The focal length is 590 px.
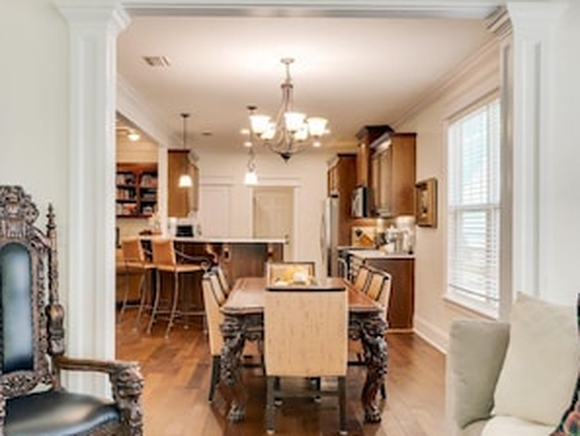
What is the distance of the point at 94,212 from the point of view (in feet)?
9.47

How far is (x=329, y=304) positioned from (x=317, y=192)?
790 centimetres

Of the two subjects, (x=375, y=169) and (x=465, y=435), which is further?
(x=375, y=169)

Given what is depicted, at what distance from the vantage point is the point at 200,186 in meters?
11.0

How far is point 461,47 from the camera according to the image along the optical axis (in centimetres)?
462

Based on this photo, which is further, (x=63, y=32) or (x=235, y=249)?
(x=235, y=249)

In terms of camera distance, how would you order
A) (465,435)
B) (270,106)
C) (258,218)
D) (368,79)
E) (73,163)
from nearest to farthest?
(465,435) → (73,163) → (368,79) → (270,106) → (258,218)

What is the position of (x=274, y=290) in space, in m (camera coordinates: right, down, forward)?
(-0.10, 0.43, 3.48)

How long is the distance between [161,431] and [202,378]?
1.23 meters

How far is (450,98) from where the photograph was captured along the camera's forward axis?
5.75m

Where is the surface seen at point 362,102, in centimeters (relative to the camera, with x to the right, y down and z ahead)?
(81, -131, 672)

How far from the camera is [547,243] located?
2919 mm

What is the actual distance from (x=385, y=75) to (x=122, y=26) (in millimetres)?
3080

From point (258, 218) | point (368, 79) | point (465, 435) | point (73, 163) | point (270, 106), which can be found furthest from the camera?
point (258, 218)

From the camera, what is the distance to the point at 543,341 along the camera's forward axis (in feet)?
7.23

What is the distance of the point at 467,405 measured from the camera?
2.39m

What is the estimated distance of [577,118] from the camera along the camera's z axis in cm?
296

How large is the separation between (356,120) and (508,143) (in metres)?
4.87

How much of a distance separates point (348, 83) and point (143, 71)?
1971mm

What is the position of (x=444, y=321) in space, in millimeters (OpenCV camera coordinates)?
(1519, 1024, 5842)

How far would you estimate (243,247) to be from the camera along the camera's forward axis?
7.38 meters

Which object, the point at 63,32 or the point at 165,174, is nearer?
the point at 63,32

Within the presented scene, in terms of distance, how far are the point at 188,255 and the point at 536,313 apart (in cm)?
558
